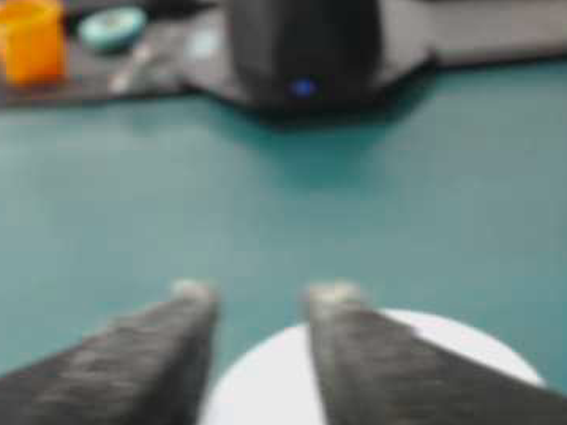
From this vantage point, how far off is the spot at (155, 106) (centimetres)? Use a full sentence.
In this image, the depth of the spot at (155, 106) is roughly 82.5 cm.
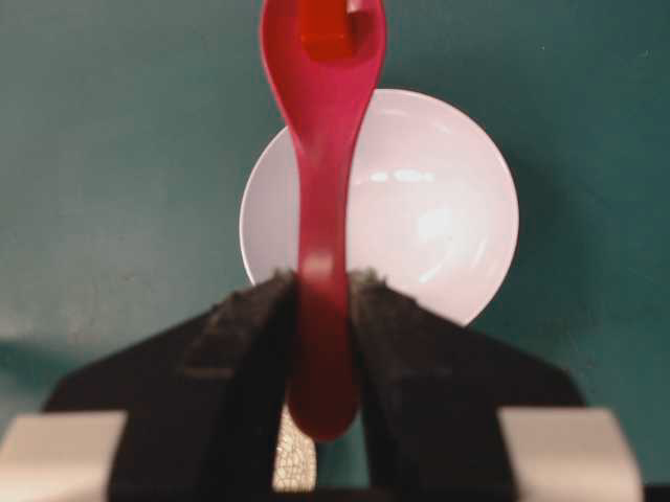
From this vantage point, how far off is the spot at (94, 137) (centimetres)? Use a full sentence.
In this image, the depth of the spot at (94, 137) is roughly 49.5 cm.
